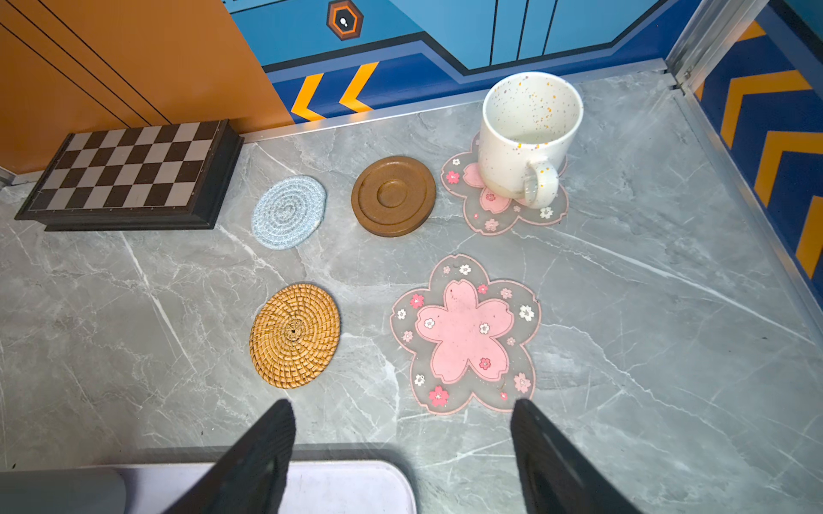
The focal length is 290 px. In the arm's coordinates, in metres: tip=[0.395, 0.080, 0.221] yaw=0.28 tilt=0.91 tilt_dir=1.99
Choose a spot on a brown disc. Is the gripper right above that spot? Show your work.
Brown disc: pixel (393, 196)
Where the gripper would land: (442, 403)
Offset right in the picture: about -0.050 m
Offset up in the picture: about 0.224 m
Picture right, in the arm's axes = (cos(yaw), sin(yaw)) = (cos(0.28), sin(0.28)) = (0.961, 0.276)
Picture up, in the arm's axes = (-sin(yaw), cos(yaw)) = (-0.276, 0.961)
Move = offset right * picture right + offset up * picture up = -0.050 * (0.961, 0.276) + 0.224 * (-0.276, 0.961) = (-0.110, 0.201) m
Goal = tip + move = (0.395, 0.080) + (-0.110, 0.201) = (0.285, 0.281) m
Length of the move = sqrt((-0.110)^2 + 0.201^2) = 0.229 m
Lined up (within 0.02 m)? 0.229 >= 0.02, so no
